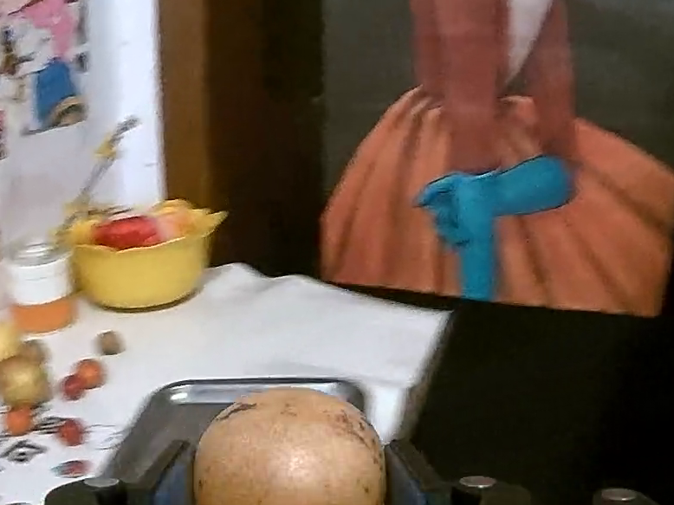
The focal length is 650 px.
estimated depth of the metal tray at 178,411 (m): 0.59
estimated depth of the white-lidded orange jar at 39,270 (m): 0.71
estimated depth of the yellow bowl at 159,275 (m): 0.78
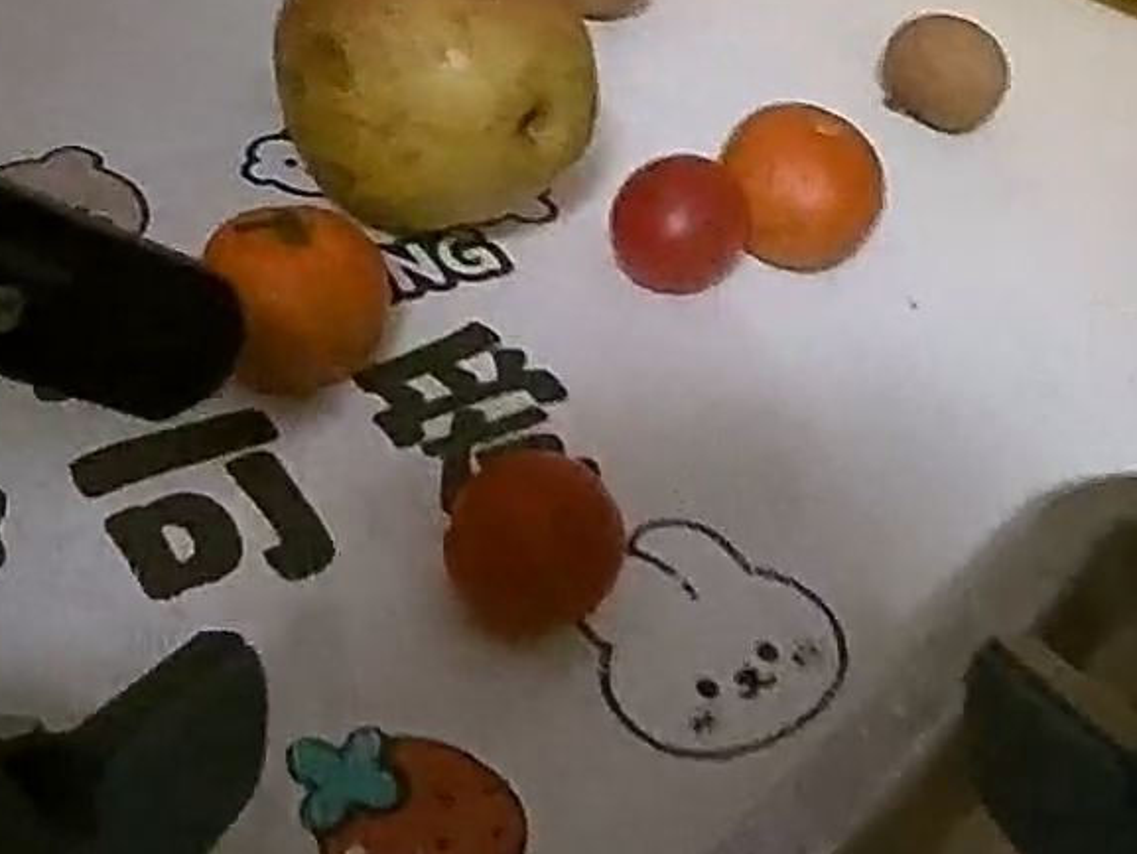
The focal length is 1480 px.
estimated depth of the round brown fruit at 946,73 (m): 0.33
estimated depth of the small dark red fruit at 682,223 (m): 0.26
